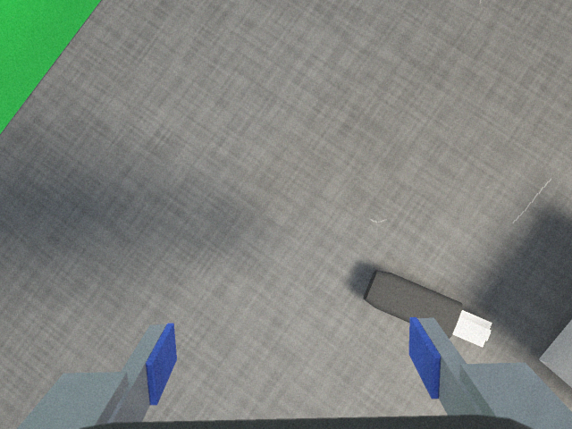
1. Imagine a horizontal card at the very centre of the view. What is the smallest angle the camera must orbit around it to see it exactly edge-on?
84 degrees
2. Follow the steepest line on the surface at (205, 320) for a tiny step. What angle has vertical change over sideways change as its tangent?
0 degrees
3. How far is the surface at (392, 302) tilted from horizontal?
0 degrees
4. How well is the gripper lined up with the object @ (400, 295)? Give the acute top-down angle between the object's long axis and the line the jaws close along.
25 degrees
